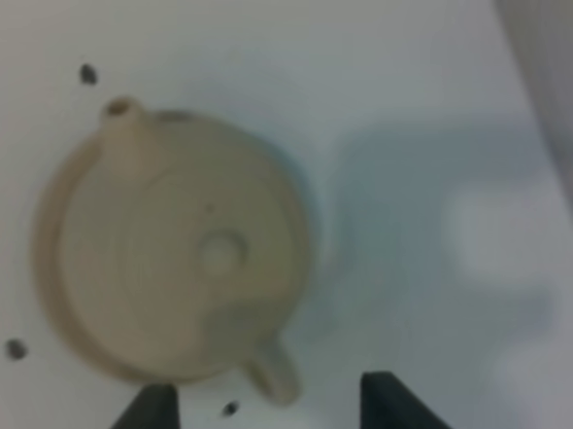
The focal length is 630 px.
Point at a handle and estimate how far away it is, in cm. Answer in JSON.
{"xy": [271, 369], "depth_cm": 27.8}
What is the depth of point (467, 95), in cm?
29.4
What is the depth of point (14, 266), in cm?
24.1
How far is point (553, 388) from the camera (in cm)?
32.2
